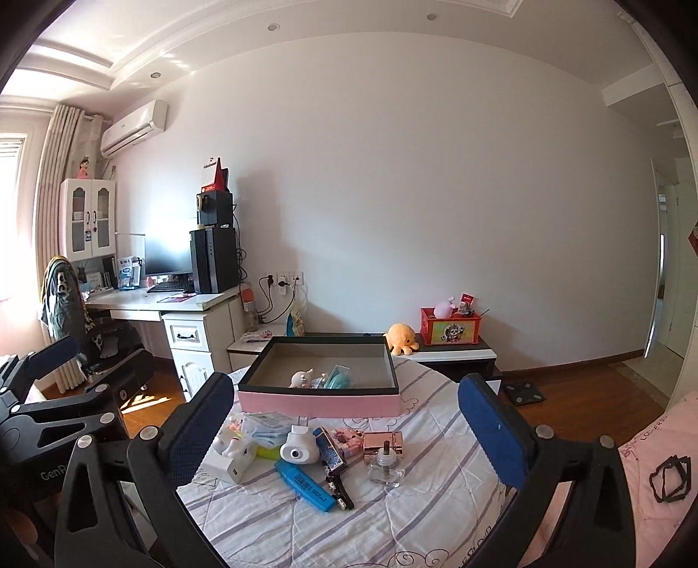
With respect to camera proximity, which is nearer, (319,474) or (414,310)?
(319,474)

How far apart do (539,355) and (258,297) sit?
6.748 ft

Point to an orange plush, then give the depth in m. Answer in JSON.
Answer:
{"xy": [400, 338], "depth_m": 1.353}

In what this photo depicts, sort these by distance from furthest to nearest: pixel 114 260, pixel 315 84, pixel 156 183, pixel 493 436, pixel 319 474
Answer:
pixel 114 260 → pixel 156 183 → pixel 315 84 → pixel 319 474 → pixel 493 436

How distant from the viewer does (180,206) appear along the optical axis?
162.6 cm

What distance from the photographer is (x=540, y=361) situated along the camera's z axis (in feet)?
5.232

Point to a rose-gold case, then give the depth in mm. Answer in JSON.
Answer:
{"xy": [379, 441], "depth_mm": 316}

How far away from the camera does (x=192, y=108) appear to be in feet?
4.786

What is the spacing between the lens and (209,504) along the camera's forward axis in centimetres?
22.5

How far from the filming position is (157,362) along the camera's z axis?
6.433 ft

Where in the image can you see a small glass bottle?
[385, 465]

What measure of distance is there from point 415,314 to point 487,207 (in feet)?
2.716

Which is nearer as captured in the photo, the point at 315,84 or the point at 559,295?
the point at 315,84

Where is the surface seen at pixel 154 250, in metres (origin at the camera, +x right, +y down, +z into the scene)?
(-1.344, -0.349, 1.540)

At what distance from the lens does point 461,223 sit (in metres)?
1.483

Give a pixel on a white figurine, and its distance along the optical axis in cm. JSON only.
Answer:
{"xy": [301, 378], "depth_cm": 48.5}

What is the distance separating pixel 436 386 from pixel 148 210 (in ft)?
7.504

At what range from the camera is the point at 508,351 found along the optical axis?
1608 millimetres

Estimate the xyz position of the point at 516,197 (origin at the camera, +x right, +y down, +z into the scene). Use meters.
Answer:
(1.125, -0.664, 1.398)

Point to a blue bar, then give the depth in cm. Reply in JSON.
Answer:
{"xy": [305, 480], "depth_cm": 27.5}

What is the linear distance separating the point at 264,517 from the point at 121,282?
7.900 ft

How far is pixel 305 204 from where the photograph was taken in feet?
5.090
